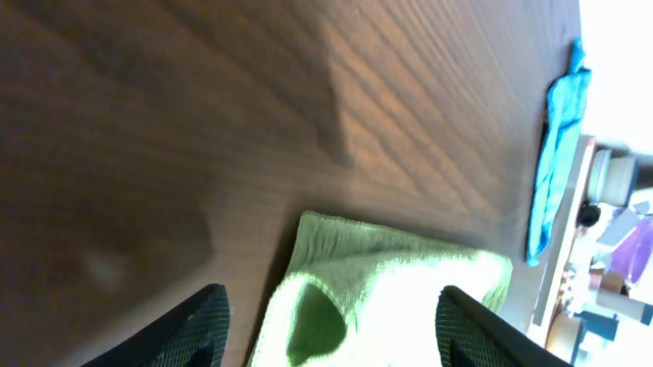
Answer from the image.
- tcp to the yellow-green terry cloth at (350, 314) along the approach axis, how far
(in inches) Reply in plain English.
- Moving straight along its axis, the tool tip reaches the level of the yellow-green terry cloth at (350, 314) after 0.5 inches.
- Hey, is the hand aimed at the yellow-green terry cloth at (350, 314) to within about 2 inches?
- yep
